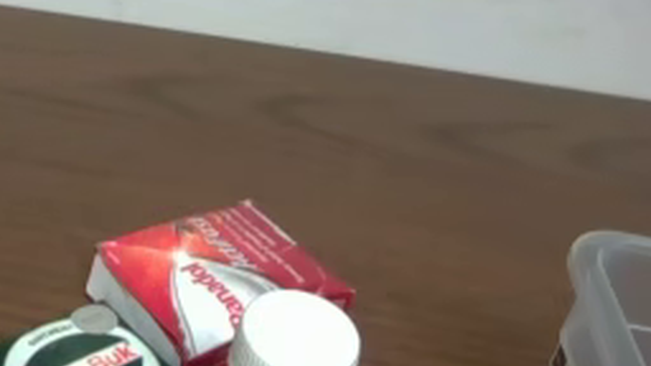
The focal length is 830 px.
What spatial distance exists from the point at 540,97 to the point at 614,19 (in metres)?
0.071

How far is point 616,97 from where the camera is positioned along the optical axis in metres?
0.664

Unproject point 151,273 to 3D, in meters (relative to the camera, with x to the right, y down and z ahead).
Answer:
(-0.069, 0.036, 0.319)

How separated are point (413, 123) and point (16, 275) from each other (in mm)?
298

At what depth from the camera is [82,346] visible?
11.53 inches

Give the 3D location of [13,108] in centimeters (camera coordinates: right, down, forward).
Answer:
(-18.5, -4.5, 46.6)

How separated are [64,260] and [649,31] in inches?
17.80

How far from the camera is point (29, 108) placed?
0.470 metres

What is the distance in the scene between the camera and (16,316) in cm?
32.9

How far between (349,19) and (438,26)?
0.205ft

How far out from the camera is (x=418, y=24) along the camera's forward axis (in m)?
0.607

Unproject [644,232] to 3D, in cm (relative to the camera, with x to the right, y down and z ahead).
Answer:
(17.5, 2.8, 51.4)

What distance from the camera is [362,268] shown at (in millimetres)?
419

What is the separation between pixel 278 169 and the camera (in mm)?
476

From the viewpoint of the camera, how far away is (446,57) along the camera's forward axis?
625mm

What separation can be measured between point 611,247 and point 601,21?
373mm

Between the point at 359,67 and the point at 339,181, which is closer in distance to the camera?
the point at 339,181

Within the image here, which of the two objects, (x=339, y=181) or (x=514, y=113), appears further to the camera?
(x=514, y=113)

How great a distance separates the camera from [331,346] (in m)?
0.203

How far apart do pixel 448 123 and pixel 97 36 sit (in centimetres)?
24.7
